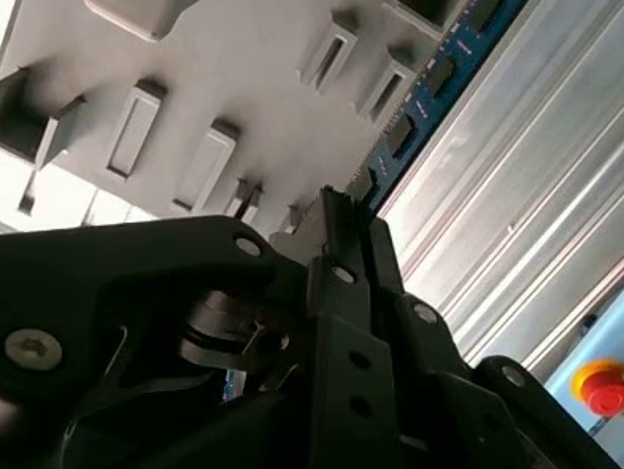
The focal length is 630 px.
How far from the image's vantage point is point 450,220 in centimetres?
40.2

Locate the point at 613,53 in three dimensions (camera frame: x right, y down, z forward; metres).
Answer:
(0.166, -0.099, 0.355)

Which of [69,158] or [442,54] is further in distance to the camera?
[69,158]

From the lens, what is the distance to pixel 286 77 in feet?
1.174

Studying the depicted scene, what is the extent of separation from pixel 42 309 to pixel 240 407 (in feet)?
0.095

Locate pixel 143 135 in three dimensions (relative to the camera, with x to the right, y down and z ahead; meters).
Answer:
(-0.097, -0.056, 0.366)

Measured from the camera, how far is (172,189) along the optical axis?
1.273 ft

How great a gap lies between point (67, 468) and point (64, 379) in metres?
0.012

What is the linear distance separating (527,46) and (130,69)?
8.66 inches

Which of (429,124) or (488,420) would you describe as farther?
(429,124)

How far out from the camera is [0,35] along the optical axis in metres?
0.353

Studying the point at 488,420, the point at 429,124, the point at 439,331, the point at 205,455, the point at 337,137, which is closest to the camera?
the point at 205,455

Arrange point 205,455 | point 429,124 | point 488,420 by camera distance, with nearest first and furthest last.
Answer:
point 205,455 → point 488,420 → point 429,124

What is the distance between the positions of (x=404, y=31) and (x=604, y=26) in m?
0.109

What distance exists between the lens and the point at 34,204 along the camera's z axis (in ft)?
1.324

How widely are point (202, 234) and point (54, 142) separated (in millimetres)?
264

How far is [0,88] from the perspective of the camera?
329mm

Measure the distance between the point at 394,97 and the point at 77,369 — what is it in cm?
29.0

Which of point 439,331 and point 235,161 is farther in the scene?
point 235,161

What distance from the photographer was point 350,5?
0.341 m

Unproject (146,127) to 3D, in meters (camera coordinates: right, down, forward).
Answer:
(-0.094, -0.060, 0.363)

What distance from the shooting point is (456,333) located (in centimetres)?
44.1

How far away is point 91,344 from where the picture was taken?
79 millimetres
